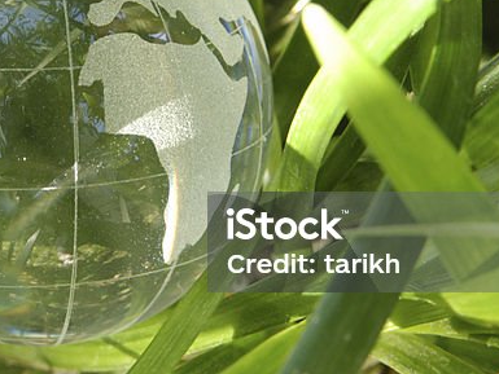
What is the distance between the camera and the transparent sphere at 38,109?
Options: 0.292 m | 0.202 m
0.202 m
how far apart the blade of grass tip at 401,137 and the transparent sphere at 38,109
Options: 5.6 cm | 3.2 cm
5.6 cm
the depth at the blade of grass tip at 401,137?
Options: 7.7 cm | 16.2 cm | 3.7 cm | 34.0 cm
16.2 cm
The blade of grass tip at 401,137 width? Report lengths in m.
0.007 m.
